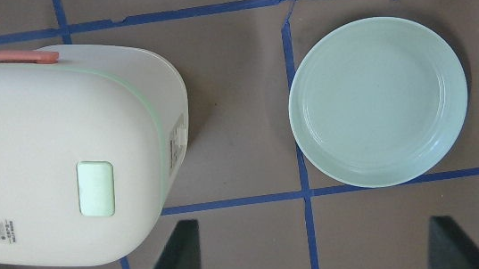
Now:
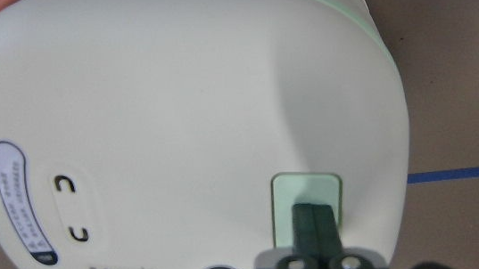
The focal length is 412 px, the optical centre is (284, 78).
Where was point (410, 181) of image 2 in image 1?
[229, 205]
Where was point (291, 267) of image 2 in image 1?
on the gripper
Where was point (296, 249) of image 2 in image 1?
on the gripper
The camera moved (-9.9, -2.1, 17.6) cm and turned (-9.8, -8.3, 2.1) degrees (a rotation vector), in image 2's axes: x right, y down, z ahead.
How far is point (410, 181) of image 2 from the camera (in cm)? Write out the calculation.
In image 1: (229, 205)
Lens distortion: small
With the camera's turn undone = (229, 205) rotated by (9.8, 8.3, -2.1) degrees = (293, 131)
Parallax in x = 293 − 410 = -117 px
Pixels from centre = 293 − 284 = 9 px
Depth = (focal length × move right − pixels from centre × move ahead) ÷ parallax = (412 × (-9.9) − 9 × 17.6) ÷ (-117) = (-4078.8 − 158.4) ÷ (-117) = -4237.2 ÷ (-117) = 36.2 cm
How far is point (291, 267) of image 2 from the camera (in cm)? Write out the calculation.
In image 1: it moves with the camera, so can't triangulate
Depth by eye ≈ 11.2 cm
